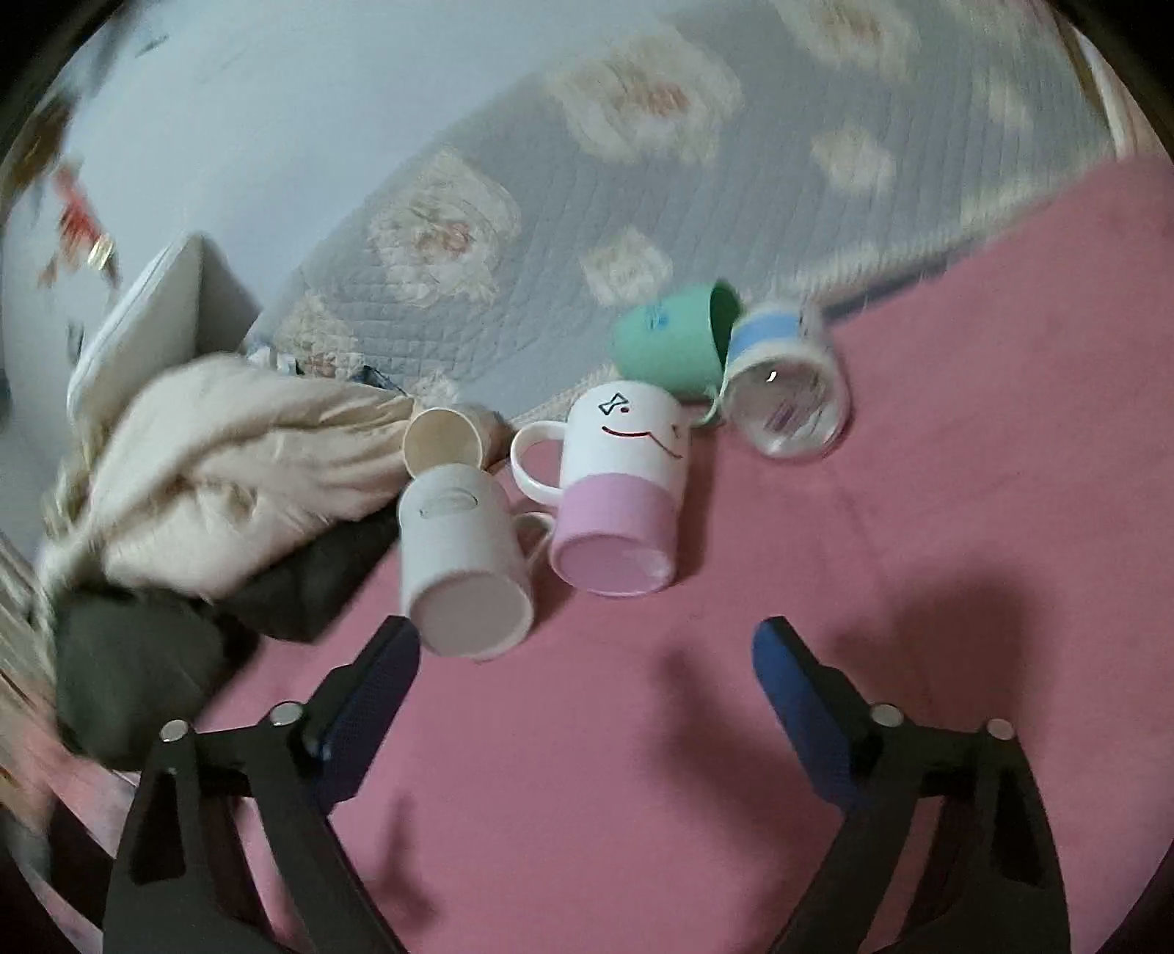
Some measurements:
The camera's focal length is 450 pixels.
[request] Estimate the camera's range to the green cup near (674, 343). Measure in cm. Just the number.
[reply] 29.9
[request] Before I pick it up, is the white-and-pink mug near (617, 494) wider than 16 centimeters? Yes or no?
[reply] No
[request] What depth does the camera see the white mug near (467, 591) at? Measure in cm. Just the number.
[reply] 22.6
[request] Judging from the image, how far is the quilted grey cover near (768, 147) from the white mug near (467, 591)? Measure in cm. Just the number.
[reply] 49.1
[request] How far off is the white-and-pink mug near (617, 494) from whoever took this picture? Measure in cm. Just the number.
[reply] 21.8
